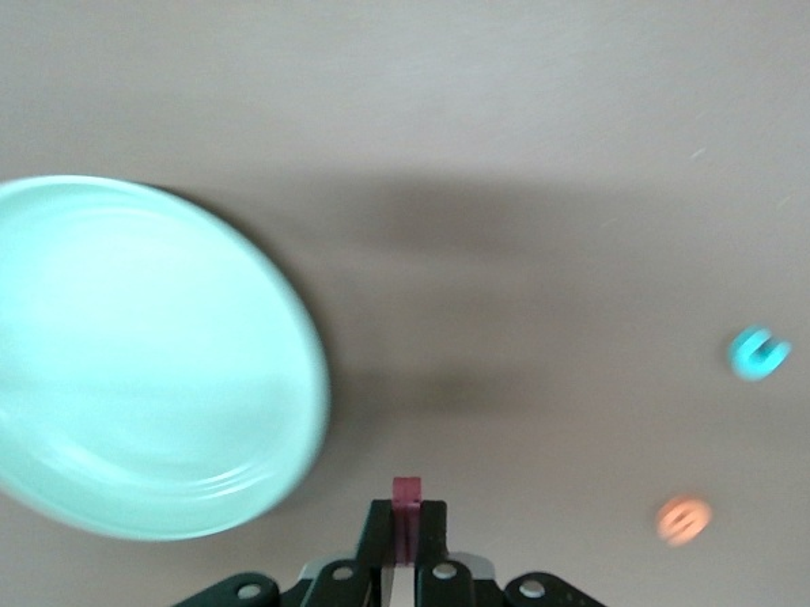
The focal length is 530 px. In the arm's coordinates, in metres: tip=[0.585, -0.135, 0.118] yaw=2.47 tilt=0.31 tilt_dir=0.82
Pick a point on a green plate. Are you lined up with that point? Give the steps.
Green plate: pixel (137, 360)
Going straight down, the gripper lands at: (424, 357)
Error right in the picture ≈ -0.151 m
Error up in the picture ≈ 0.002 m
Picture right, in the arm's axes = (cos(yaw), sin(yaw)) = (cos(2.47), sin(2.47)) = (-0.783, 0.622)
Picture up, in the arm's axes = (-sin(yaw), cos(yaw)) = (-0.622, -0.783)
Move = error right · picture right + error up · picture up = -0.151 · (-0.783, 0.622) + 0.002 · (-0.622, -0.783) = (0.117, -0.095) m
New position = tip + move = (0.585, -0.135) + (0.117, -0.095) = (0.702, -0.230) m
Length of the move = √(0.117² + (-0.095)²) = 0.151 m
Lined up (within 0.02 m)? 0.151 ≥ 0.02, so no
